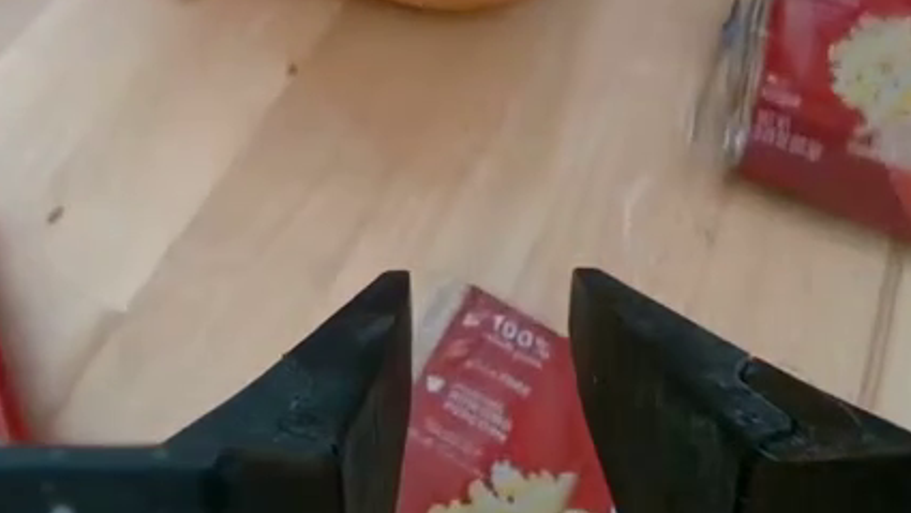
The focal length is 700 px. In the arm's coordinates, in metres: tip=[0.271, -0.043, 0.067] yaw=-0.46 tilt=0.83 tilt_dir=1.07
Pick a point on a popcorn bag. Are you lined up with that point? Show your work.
Popcorn bag: pixel (504, 501)
Going straight down, the gripper lands at: (457, 392)
Error right in the picture ~ 0.011 m
Error up in the picture ~ -0.025 m
Picture right, in the arm's axes = (cos(yaw), sin(yaw)) = (cos(-0.46), sin(-0.46)) = (0.896, -0.444)
Picture up, in the arm's axes = (-sin(yaw), cos(yaw)) = (0.444, 0.896)
Move = error right * picture right + error up * picture up = 0.011 * (0.896, -0.444) + (-0.025) * (0.444, 0.896) = (-0.001, -0.027) m
Target = tip + move = (0.271, -0.043) + (-0.001, -0.027) = (0.270, -0.070) m
Distance to move = sqrt((-0.001)**2 + (-0.027)**2) = 0.027 m
Lined up (within 0.02 m)? 0.027 >= 0.02, so no
